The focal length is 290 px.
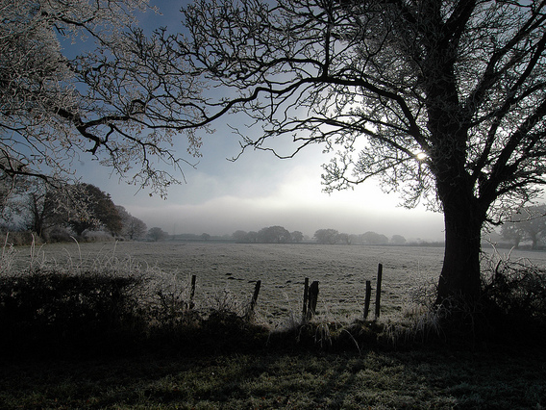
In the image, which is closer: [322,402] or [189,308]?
[322,402]

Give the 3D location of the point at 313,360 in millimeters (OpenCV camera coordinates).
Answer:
(756, 2882, 5382)

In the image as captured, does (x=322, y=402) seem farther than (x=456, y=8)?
No

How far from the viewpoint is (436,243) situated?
226ft

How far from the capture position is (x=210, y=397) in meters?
4.05

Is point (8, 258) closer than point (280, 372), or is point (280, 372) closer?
point (280, 372)

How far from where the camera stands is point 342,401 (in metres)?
4.01

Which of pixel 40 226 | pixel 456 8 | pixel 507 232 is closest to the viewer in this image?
pixel 456 8

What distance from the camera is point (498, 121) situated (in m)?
6.43

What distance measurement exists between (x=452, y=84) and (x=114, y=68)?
26.4 ft

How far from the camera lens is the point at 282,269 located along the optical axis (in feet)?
66.3

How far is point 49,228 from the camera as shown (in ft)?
139

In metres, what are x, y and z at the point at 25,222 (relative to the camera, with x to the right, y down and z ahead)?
(-35.79, 2.60, 41.69)

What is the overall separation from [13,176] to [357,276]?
54.0 ft

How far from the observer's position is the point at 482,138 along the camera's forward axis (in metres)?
6.73

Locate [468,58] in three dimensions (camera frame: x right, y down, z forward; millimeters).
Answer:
(4851, -3632, 7236)

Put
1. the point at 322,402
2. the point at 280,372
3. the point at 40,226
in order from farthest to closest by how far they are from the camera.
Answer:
the point at 40,226 > the point at 280,372 > the point at 322,402

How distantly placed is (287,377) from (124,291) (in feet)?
12.4

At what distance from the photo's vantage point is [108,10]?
8969 mm

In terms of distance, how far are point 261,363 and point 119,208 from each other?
7129 cm

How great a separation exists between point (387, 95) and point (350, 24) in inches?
66.1

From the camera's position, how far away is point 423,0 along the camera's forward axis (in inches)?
249

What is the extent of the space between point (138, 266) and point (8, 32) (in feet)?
18.7
